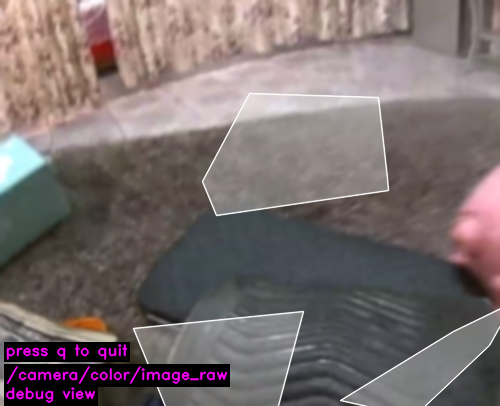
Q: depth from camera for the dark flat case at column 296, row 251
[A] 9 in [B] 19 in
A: A
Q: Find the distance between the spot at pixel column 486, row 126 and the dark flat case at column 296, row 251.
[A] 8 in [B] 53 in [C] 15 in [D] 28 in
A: A
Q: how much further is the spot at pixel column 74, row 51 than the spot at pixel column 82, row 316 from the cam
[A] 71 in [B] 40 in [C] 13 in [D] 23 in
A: A
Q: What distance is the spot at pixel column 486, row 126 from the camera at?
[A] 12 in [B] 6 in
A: A
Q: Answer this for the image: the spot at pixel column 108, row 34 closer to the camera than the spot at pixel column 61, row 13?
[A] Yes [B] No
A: B
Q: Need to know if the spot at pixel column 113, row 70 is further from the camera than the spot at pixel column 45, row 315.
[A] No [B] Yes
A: B
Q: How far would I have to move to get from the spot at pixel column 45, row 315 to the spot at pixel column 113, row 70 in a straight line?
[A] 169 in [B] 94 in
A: B
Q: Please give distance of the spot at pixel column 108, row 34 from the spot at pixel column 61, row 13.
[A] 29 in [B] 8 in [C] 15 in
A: C
